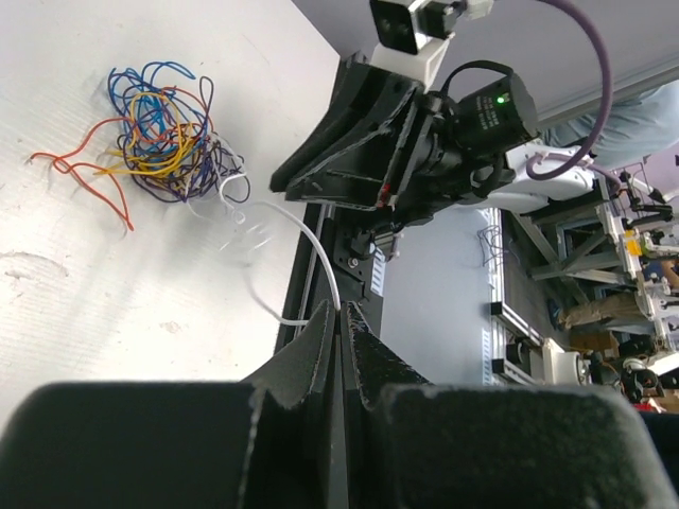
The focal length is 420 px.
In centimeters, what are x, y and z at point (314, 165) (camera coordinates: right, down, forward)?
(-1.9, -6.7, 29.3)

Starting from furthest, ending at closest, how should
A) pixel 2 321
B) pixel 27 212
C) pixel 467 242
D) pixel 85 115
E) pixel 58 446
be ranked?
pixel 467 242, pixel 85 115, pixel 27 212, pixel 2 321, pixel 58 446

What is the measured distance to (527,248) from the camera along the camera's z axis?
393.8cm

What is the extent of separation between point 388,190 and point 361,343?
24.8 cm

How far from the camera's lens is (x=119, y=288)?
32.9 cm

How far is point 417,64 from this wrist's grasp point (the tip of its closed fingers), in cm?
23.3

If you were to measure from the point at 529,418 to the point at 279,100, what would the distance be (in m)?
0.547

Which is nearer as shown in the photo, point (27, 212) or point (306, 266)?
point (27, 212)

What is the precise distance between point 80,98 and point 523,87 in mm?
367

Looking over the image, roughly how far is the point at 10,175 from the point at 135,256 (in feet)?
0.326

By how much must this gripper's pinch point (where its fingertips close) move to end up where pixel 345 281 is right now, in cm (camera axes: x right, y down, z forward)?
(0.6, 0.9, 38.8)

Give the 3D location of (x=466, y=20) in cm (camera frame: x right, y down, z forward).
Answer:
(19.2, -37.2, 63.7)

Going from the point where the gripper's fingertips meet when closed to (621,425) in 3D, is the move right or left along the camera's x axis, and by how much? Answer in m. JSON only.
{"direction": "right", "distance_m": 0.023}

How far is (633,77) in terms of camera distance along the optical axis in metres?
0.680

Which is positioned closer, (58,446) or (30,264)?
(58,446)

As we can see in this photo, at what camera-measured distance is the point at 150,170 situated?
36.4 centimetres

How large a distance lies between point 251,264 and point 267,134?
6.52 inches

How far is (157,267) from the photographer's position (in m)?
0.356

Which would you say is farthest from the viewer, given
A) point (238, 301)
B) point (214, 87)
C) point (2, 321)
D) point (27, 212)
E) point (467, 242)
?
point (467, 242)

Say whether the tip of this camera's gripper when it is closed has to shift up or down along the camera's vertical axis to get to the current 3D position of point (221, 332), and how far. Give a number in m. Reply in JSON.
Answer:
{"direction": "down", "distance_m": 0.050}

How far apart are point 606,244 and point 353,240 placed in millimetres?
3609

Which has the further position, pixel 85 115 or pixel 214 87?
pixel 214 87

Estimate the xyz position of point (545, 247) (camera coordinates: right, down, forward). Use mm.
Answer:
(1821, -122, 3704)

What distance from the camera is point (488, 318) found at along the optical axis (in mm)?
878

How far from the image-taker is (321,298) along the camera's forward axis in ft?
1.648

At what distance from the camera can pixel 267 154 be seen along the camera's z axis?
488mm

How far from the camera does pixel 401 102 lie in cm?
29.5
